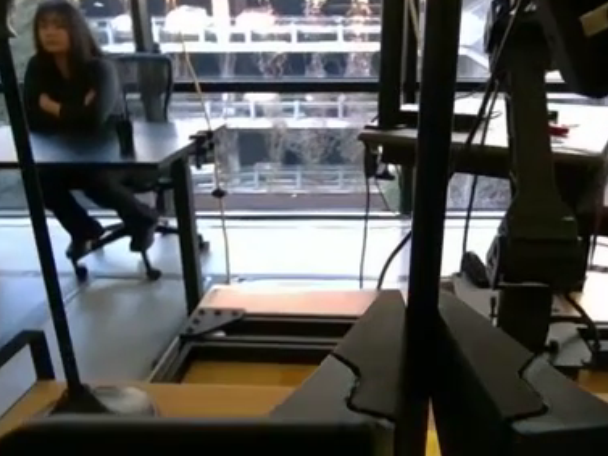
Prompt: Tell me the distance from the viewpoint to the spot at (84,44). (Unit: feet) A rough figure will do. Leave out the unit.
Response: 8

Prompt: What distance separates the person seen at (70,105) from the spot at (144,187)? (Unit: feet) A rough figure will do. Leave out the unit.
Response: 2

Prompt: Camera-to-person seen at (70,105) range? (Unit: feet) A rough figure will do. Leave out the unit.
Response: 8

Prompt: Guess how far the spot at (144,187) is from the lens. (Unit: feet) A rough figure will do. Leave out the unit.
Response: 9

Prompt: what depth is the spot at (155,99) at
(Unit: feet) A rough figure will do. Leave out the unit.
Response: 10

Prompt: Report the depth value at the spot at (307,197). (Unit: feet) A rough figure will do. Leave out the unit.
Response: 11

